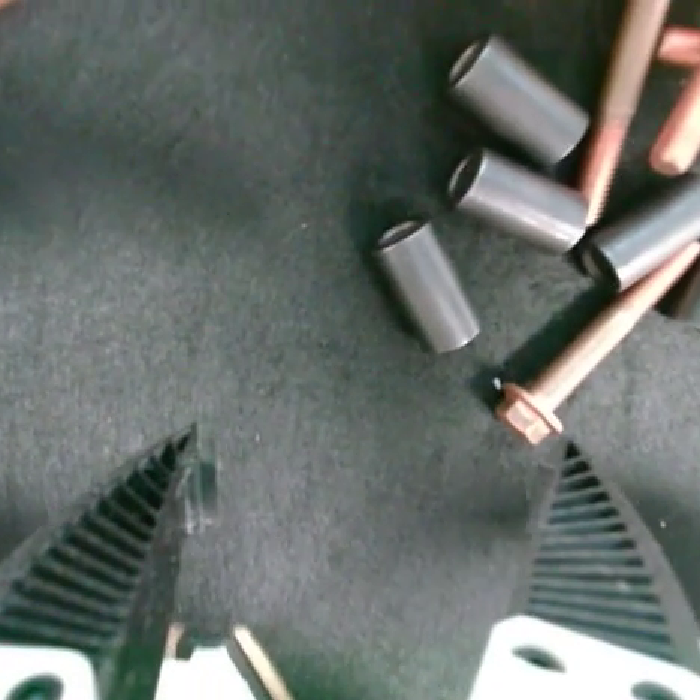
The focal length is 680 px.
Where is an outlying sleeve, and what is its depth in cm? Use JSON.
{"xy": [428, 286], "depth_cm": 17.5}
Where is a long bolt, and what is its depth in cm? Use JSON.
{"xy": [599, 343], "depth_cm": 18.7}
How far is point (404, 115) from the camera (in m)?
0.175
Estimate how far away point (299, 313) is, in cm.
18.5
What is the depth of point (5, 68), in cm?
16.7
